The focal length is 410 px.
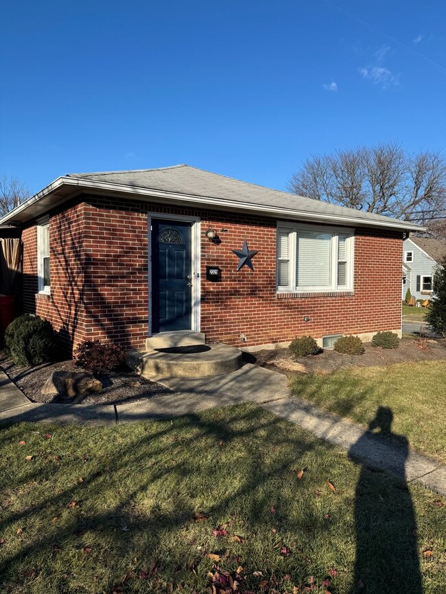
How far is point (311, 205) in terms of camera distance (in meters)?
10.2

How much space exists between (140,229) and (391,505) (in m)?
5.66

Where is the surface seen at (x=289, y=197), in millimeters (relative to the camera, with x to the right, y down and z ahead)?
(1782, -2677, 10938)

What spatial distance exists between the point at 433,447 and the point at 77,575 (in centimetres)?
342

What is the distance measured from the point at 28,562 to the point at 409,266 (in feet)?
123

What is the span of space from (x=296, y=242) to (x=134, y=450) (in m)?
6.86

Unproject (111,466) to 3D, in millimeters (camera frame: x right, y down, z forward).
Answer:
(-949, 1443, 3461)

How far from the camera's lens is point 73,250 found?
7180 mm

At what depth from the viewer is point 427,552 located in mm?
2512

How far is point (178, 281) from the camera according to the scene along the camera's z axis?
7785 millimetres

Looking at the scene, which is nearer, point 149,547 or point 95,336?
point 149,547

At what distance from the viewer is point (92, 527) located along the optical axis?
2666 mm

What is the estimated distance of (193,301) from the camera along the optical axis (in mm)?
7977

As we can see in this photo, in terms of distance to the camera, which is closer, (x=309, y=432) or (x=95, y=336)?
(x=309, y=432)

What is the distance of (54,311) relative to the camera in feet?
27.3

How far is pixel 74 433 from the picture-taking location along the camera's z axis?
13.5ft

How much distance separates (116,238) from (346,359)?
5186 millimetres

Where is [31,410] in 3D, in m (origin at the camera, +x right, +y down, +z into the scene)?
(-2.25, 1.33, 4.78)

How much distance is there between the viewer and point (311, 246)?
9.91 meters

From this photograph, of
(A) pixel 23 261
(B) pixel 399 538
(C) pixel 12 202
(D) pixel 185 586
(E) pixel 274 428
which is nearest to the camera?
(D) pixel 185 586

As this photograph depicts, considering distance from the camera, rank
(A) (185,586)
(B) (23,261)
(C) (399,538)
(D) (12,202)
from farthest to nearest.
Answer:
(D) (12,202) → (B) (23,261) → (C) (399,538) → (A) (185,586)

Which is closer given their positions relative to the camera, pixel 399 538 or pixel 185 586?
pixel 185 586

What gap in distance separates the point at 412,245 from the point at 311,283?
2977 centimetres
